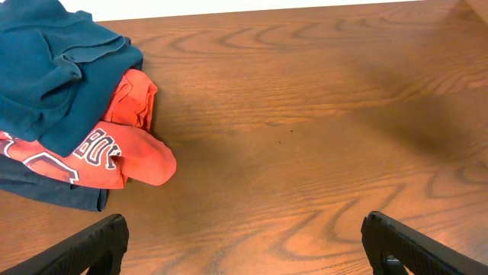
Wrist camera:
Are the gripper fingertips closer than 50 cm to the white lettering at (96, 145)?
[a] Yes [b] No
a
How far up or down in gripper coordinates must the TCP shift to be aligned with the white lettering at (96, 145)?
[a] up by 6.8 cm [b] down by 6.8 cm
b
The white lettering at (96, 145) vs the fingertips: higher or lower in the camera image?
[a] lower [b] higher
b
